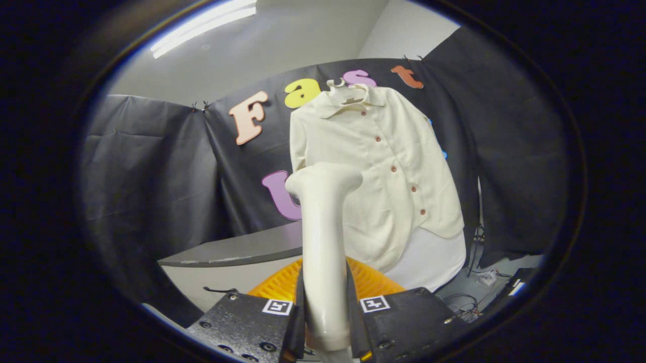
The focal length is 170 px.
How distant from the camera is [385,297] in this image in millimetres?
64

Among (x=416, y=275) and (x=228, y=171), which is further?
(x=228, y=171)

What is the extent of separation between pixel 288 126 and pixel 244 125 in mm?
268

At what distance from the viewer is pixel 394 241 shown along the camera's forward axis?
0.376m

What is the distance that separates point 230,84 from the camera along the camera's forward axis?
1.152 m

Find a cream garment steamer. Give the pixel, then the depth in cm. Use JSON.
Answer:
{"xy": [323, 241], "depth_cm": 12.2}

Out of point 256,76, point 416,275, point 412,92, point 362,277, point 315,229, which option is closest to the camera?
point 362,277

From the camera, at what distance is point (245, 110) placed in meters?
0.791

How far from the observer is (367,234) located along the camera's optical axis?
374mm

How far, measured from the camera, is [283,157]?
793mm

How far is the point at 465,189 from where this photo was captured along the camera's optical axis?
0.713m

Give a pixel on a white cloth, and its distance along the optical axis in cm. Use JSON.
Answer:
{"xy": [434, 257], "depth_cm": 34.7}

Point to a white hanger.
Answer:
(346, 91)

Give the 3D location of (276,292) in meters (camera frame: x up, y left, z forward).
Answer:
(-0.076, 0.031, 0.082)

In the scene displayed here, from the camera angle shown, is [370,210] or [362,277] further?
[370,210]

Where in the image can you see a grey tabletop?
(236, 249)

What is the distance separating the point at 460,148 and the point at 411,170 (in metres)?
0.664

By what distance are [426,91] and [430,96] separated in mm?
52

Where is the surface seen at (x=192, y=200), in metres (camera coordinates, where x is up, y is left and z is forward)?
(-0.065, 0.622, 0.581)

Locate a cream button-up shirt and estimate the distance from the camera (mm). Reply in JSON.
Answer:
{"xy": [384, 166], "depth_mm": 406}

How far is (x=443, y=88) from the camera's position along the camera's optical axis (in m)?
0.678

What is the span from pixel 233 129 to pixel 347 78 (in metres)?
0.769
